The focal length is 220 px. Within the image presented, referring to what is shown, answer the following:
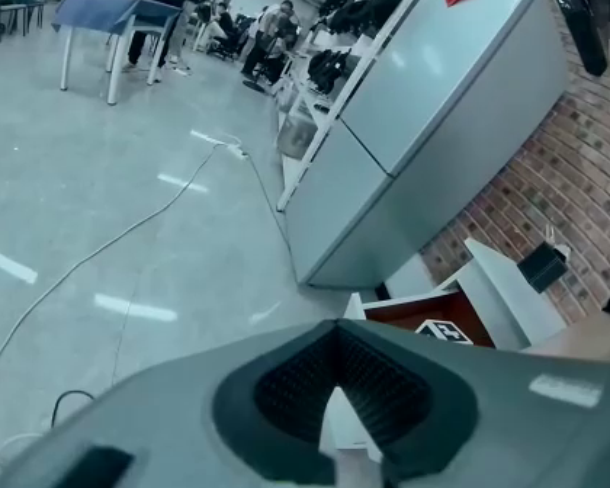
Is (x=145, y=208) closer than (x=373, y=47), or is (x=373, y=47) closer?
(x=373, y=47)

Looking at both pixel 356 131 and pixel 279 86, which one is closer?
pixel 356 131

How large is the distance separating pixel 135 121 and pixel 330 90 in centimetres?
137.4

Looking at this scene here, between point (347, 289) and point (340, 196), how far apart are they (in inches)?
23.26

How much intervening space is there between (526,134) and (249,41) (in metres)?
5.585

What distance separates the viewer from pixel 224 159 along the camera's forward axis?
1.448m

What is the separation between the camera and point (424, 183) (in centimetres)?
69.0

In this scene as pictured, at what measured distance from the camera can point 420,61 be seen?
52.0 centimetres

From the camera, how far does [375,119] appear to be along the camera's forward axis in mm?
700

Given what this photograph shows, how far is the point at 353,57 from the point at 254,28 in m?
4.629

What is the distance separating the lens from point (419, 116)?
525mm

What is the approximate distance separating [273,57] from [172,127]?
11.525ft

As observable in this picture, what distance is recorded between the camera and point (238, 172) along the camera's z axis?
1.434 m

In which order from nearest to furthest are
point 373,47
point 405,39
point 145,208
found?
point 405,39
point 373,47
point 145,208

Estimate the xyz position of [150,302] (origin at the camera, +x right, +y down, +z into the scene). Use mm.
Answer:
(-548, 220, 709)

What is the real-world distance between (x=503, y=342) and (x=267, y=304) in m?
0.825

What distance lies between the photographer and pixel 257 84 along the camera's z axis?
3200mm

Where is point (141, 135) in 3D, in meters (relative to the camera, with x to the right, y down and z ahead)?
(-1.092, -0.666, 1.172)

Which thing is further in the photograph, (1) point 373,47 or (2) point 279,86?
(2) point 279,86

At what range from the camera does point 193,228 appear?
99.2cm

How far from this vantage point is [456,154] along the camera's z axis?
0.605 metres

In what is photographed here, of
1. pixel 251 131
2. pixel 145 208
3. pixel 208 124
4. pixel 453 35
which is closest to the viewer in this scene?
pixel 453 35

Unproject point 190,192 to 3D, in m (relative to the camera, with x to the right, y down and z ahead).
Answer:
(-0.624, -0.265, 1.115)
